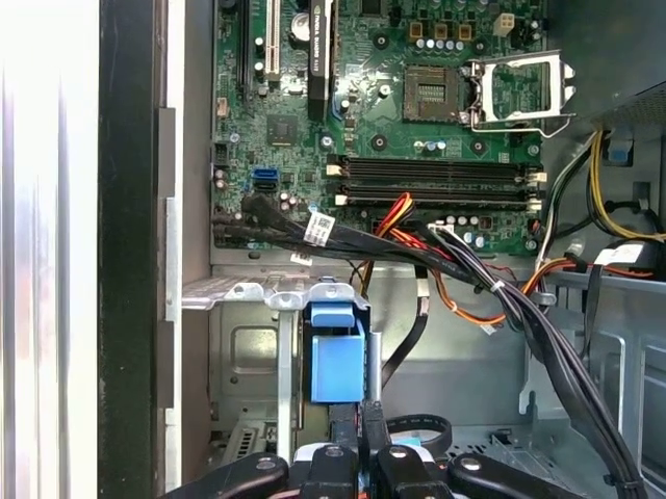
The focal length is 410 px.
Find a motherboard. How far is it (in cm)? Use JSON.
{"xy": [343, 98], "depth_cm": 30.1}
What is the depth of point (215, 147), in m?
0.288
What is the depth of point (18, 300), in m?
0.305
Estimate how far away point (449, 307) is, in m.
0.305
